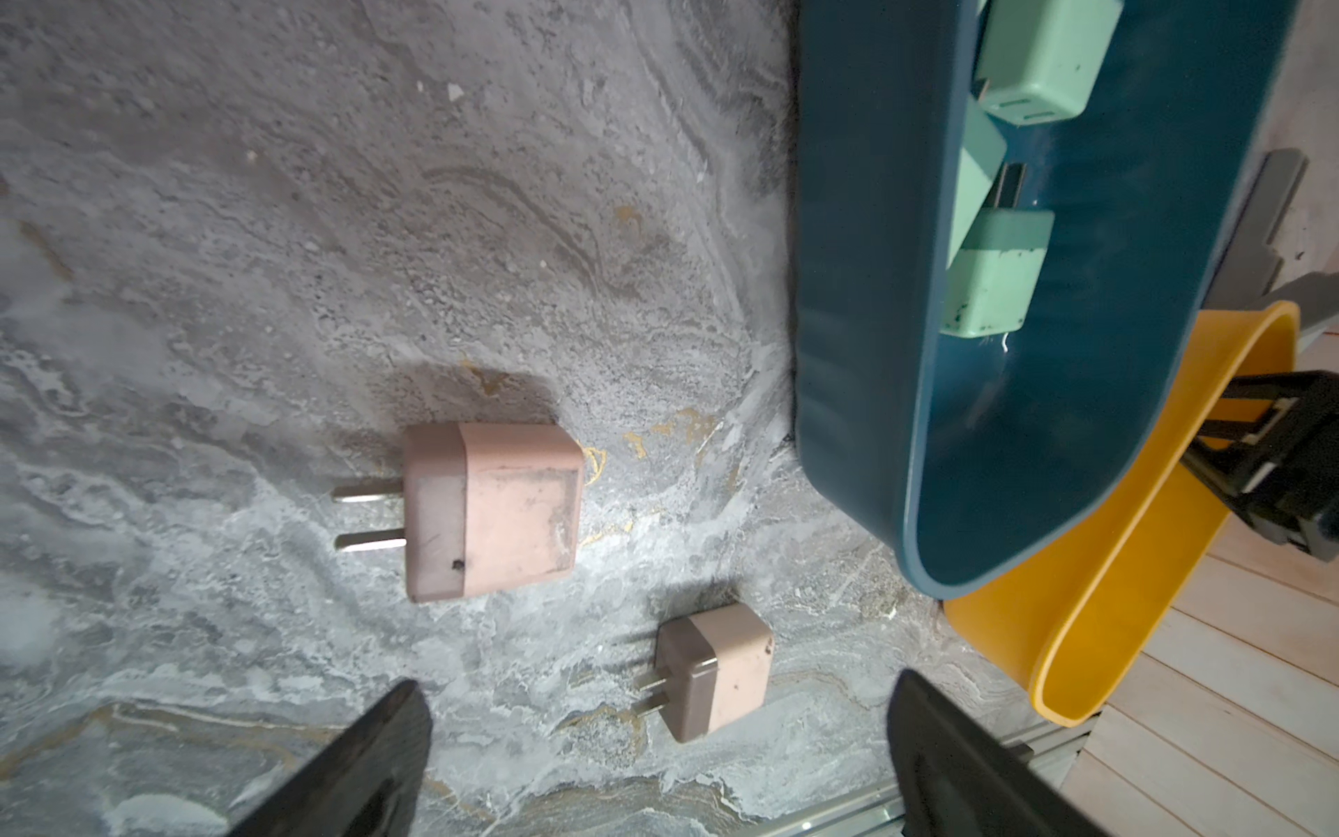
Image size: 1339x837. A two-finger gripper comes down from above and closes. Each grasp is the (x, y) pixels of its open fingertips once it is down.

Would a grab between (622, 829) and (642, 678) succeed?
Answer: No

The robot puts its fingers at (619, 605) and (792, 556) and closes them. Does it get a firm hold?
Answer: No

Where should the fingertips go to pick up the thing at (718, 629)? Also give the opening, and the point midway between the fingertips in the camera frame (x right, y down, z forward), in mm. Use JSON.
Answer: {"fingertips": [[624, 696], [772, 621]], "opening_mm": 75, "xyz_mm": [20, 95, 207]}

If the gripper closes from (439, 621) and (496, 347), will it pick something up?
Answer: Yes

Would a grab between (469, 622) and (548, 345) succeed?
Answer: Yes

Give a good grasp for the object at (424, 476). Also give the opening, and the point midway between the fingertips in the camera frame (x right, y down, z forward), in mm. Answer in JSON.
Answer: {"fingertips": [[356, 501], [598, 482]], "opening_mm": 68, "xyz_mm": [-50, 18, 141]}

